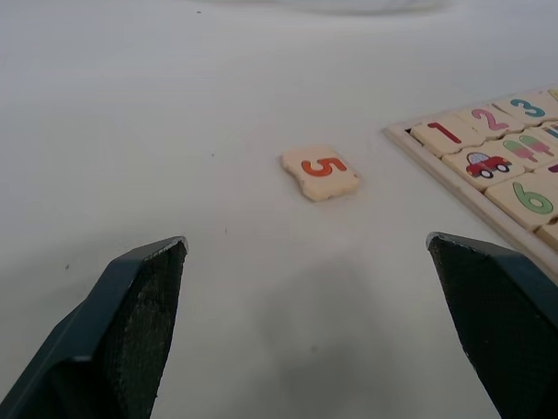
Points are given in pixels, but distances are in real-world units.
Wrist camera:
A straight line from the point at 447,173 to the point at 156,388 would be 6.5 inches long.
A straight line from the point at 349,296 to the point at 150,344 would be 3.1 inches long.
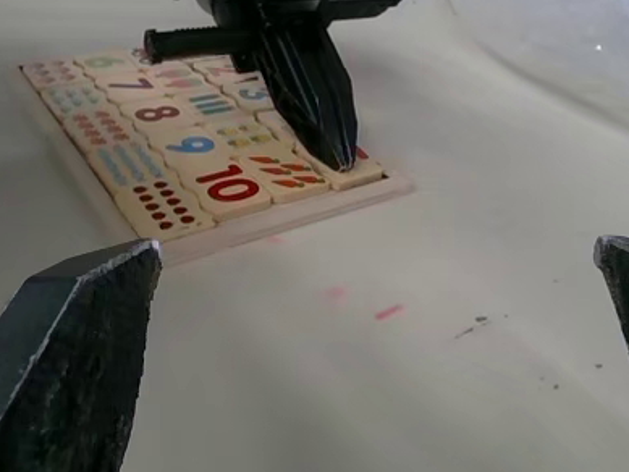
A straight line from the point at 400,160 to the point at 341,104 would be 1.6 inches long.
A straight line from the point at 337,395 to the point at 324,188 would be 4.2 inches long.
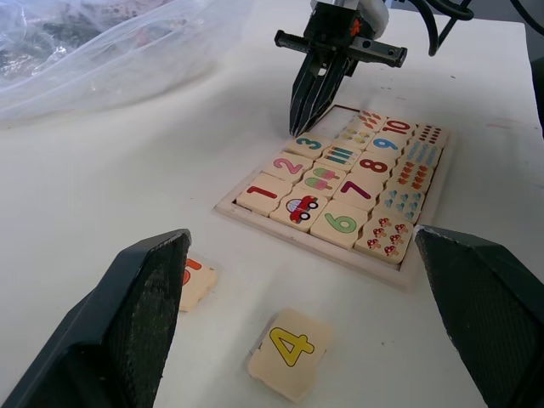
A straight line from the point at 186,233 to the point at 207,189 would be 5.7 inches long.
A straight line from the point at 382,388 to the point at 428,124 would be 9.9 inches long.
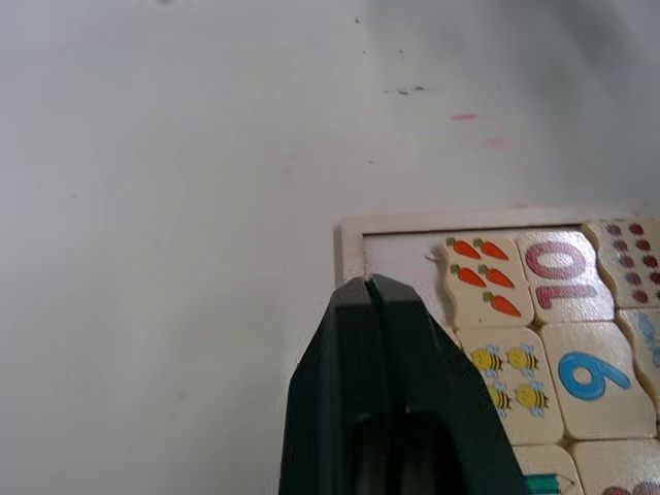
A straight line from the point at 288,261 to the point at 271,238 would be 0.5 inches long.
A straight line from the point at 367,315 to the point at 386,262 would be 3.1 inches long.
